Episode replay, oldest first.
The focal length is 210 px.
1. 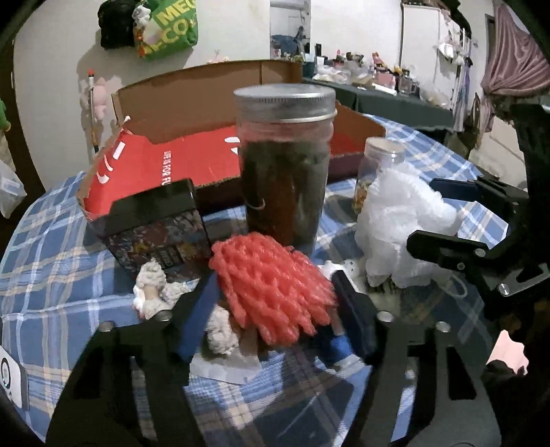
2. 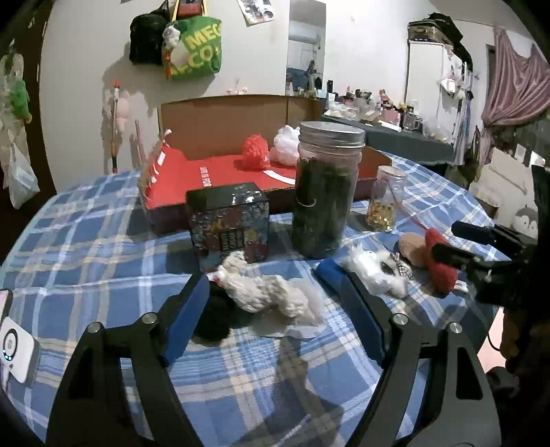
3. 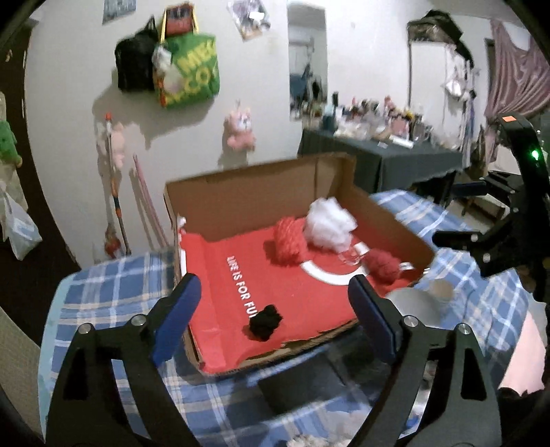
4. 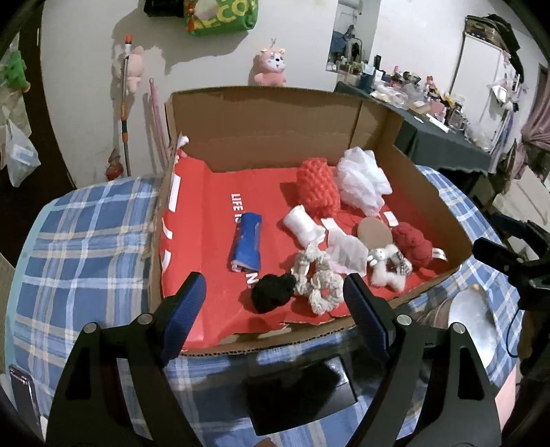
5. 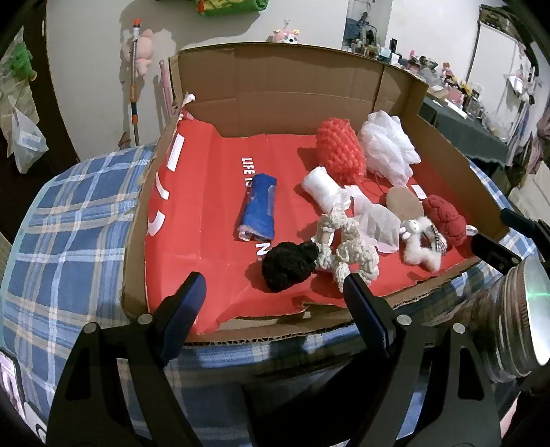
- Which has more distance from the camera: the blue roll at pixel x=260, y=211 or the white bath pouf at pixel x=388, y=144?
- The white bath pouf is farther.
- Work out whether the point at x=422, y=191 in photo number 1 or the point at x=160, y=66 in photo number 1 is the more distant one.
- The point at x=160, y=66 in photo number 1, I'd say.
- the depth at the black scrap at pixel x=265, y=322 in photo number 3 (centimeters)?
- Looks like 22.6 cm.
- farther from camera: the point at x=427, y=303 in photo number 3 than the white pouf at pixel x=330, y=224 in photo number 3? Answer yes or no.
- No.
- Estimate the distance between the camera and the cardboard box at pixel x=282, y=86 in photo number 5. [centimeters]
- 23.8 cm.
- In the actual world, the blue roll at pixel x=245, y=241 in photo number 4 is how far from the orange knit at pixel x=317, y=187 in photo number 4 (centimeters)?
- It comes to 10.8 cm.
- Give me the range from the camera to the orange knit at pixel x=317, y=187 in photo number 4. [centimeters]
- Its depth is about 25.3 cm.
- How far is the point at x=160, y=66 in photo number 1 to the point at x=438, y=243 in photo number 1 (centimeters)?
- About 132.7 cm apart.
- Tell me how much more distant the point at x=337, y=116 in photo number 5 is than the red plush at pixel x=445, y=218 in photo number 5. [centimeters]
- The point at x=337, y=116 in photo number 5 is 10.3 cm farther back.
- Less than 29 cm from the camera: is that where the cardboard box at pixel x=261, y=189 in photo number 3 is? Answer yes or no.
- No.
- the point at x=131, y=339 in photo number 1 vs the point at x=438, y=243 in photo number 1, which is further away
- That would be the point at x=438, y=243 in photo number 1.
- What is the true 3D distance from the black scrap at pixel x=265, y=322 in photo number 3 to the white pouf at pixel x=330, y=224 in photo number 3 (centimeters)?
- Around 20.0 cm.
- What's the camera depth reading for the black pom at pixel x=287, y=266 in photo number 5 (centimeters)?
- The camera is 13.2 cm from the black pom at pixel x=287, y=266 in photo number 5.
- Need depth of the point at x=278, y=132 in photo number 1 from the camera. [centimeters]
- Depth: 9.3 cm.
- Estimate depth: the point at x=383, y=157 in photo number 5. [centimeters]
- Estimated at 22.3 cm.
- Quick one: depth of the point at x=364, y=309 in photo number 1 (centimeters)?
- 7.5 cm.
